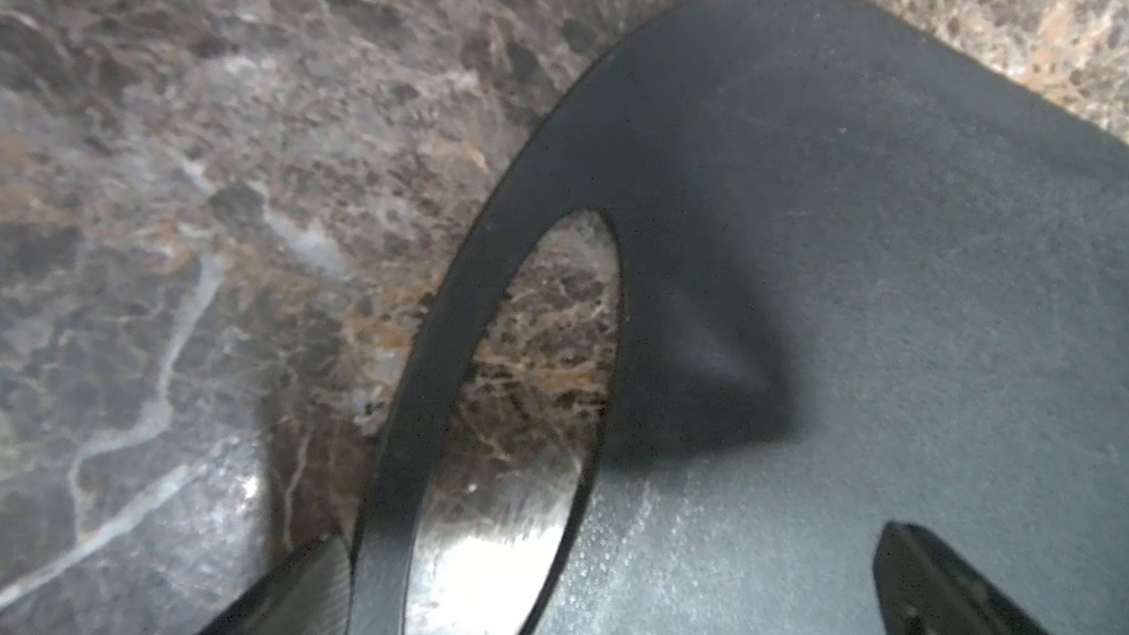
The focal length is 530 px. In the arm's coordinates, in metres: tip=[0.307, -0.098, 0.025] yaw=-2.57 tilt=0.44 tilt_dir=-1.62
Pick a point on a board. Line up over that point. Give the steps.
Board: at (916, 255)
Where the gripper would land: (586, 523)
Error right in the image ≈ 0.075 m
Error up in the image ≈ 0.050 m
Image right, in the arm's axes = (cos(yaw), sin(yaw)) = (cos(-2.57), sin(-2.57)) = (-0.841, -0.541)
Image up, in the arm's axes = (-sin(yaw), cos(yaw)) = (0.541, -0.841)
Move = error right × image right + error up × image up = 0.075 × (-0.841, -0.541) + 0.050 × (0.541, -0.841) = (-0.036, -0.083) m
Target = tip + move = (0.307, -0.098) + (-0.036, -0.083) = (0.271, -0.181) m
Distance to move = √((-0.036)² + (-0.083)²) = 0.090 m
Lined up before the move (within 0.02 m)? 0.090 ≥ 0.02, so no
